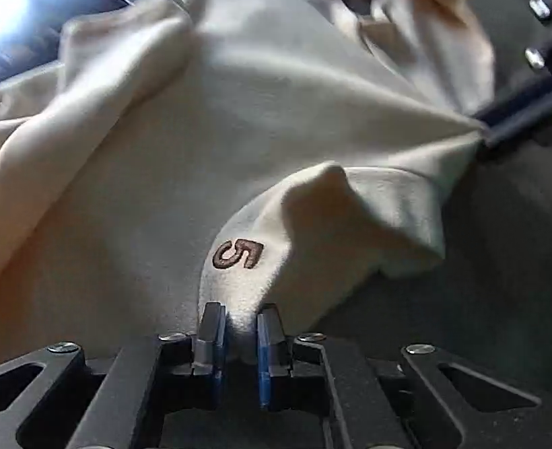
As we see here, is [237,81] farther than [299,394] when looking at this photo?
Yes

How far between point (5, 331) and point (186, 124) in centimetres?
11.5

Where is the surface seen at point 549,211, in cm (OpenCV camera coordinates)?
(14.5, -0.5, 23.7)

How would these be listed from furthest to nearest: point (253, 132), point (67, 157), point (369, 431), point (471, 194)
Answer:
point (471, 194)
point (253, 132)
point (67, 157)
point (369, 431)

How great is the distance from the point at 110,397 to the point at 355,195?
0.128 meters

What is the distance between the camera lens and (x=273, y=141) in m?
0.215

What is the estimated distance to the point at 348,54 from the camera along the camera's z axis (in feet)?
0.801

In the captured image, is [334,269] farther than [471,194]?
No

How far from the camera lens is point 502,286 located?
0.209 m

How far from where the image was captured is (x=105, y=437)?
66 mm

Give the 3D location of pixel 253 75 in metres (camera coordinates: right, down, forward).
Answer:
(-0.010, -0.069, 0.225)

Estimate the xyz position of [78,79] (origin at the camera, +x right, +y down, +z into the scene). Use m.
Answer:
(-0.090, -0.066, 0.210)

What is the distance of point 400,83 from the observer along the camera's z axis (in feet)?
0.772

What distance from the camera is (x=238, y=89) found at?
0.731 ft

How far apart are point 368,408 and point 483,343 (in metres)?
0.138

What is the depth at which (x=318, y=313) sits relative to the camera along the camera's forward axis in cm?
18.3

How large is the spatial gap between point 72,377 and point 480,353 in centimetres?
16.3

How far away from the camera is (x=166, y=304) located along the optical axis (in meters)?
0.175

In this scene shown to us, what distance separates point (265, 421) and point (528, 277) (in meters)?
0.136

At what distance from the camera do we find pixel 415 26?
29.9cm

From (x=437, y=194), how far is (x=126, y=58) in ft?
0.487

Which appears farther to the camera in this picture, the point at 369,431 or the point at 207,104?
the point at 207,104

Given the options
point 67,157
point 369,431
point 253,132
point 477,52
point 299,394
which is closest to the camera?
point 369,431
